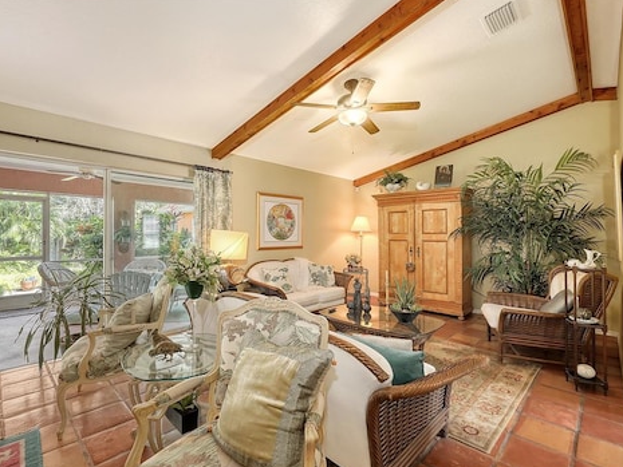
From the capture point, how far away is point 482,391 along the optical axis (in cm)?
241

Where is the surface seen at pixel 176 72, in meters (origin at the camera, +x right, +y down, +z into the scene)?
(-1.18, -1.41, 2.70)

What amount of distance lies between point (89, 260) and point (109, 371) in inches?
102

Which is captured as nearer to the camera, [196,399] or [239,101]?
[196,399]

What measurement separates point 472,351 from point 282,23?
3.58 m

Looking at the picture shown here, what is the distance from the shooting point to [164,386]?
225cm

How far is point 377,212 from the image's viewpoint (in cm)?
594

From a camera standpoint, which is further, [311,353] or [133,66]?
[133,66]

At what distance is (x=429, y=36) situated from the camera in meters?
2.62

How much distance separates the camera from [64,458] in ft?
5.88

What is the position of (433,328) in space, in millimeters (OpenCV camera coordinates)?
(1108, 857, 2716)

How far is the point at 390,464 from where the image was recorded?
4.47 ft

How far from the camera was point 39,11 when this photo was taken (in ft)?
6.53

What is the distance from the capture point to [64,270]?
4393mm

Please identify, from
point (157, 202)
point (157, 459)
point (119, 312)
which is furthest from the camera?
point (157, 202)

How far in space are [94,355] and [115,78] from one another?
2.26 m

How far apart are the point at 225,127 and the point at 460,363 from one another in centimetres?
345

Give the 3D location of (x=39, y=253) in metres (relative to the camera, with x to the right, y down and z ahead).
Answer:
(-4.83, 0.36, 5.57)

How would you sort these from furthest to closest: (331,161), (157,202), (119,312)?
(331,161) > (157,202) > (119,312)

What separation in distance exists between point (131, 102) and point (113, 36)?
0.87 metres

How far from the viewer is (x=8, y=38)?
2146 mm

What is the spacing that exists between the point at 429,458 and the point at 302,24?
303 cm

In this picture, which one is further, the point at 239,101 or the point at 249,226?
the point at 249,226
